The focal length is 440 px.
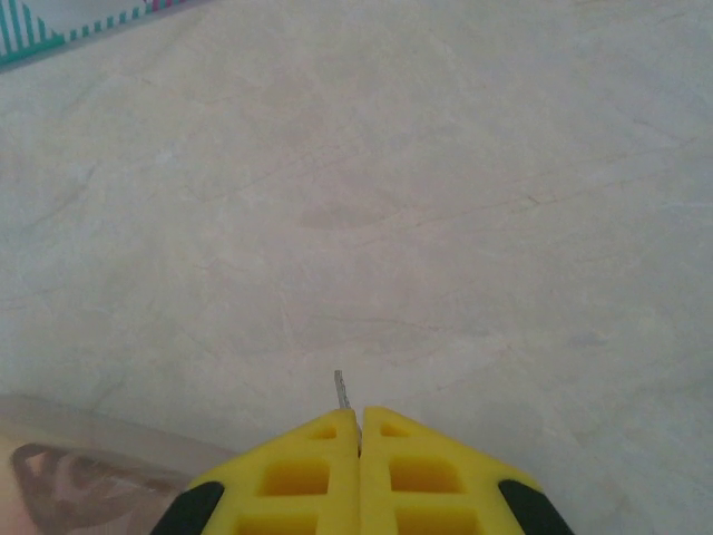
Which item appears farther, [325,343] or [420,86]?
[420,86]

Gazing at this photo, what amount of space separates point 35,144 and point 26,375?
0.545 ft

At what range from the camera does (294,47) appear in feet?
0.845

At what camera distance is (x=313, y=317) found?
7.69 inches

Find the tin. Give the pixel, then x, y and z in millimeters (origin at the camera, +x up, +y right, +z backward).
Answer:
(67, 480), at (-96, -128, -196)

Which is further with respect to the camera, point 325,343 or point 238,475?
point 325,343

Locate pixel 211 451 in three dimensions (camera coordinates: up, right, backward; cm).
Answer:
(-7.9, -6.0, -18.8)

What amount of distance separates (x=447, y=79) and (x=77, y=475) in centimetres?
25.5

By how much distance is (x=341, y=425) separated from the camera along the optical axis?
83 millimetres

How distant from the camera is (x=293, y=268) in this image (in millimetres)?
207

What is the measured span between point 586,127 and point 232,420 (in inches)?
7.84

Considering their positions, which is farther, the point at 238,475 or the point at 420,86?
the point at 420,86

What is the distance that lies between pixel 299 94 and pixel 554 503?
0.224m

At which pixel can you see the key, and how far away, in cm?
(342, 388), 17.7 cm

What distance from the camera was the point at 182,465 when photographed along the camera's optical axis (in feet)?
0.607

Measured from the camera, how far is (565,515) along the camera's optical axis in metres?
0.144

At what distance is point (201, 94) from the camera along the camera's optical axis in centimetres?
26.8

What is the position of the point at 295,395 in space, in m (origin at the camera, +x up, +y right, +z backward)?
(-0.054, -0.024, -0.186)

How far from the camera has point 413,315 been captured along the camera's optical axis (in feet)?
0.598
